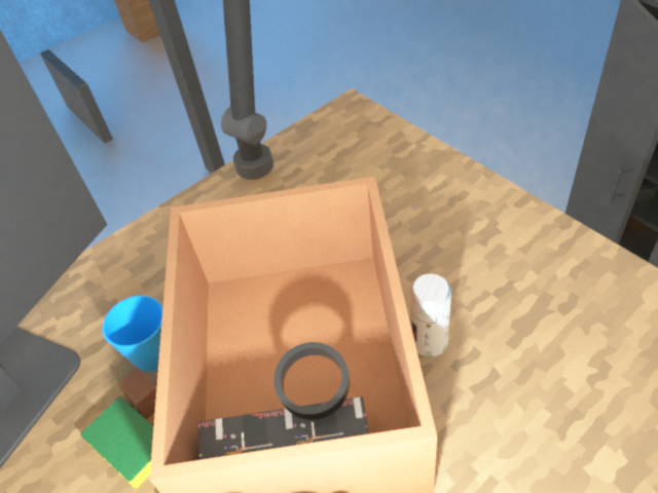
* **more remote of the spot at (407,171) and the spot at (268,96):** the spot at (268,96)
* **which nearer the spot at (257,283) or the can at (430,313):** the can at (430,313)
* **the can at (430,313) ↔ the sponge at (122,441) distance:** 44.0 cm
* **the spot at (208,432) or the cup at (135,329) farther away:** the cup at (135,329)
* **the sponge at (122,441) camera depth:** 83.1 cm
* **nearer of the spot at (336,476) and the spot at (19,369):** the spot at (336,476)
